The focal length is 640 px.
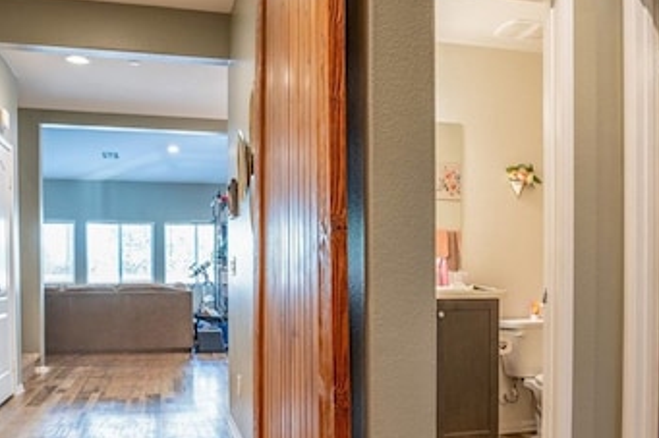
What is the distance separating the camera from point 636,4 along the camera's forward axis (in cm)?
246

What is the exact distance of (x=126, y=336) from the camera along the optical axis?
27.0 ft

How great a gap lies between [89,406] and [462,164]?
3356mm

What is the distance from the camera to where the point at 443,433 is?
3.42 m

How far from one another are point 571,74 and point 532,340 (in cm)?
187

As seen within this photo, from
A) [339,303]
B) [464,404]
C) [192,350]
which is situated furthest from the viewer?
[192,350]

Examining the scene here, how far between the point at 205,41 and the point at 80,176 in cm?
832

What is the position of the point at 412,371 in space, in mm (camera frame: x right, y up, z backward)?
(196, -359, -1454)

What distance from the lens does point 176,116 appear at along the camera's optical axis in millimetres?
7217

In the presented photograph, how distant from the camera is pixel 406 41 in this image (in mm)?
1516

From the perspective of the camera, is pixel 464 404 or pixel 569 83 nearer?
pixel 569 83

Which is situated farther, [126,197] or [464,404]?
[126,197]

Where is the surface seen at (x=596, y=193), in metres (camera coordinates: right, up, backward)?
(1.02, 0.09, -2.43)

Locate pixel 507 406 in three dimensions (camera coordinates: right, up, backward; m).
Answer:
(1.12, -1.18, -3.85)

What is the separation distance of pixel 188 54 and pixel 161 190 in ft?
27.7

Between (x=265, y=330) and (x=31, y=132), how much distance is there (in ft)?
18.4

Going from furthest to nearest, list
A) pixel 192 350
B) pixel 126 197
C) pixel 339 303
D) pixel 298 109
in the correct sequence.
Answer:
pixel 126 197 > pixel 192 350 > pixel 298 109 > pixel 339 303

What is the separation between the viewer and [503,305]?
13.3ft

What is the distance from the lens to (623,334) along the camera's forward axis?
239cm

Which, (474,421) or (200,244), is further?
(200,244)

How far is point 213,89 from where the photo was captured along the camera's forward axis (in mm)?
6163

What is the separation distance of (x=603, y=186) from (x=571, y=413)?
0.88 meters

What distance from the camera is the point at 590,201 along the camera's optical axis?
95.3 inches
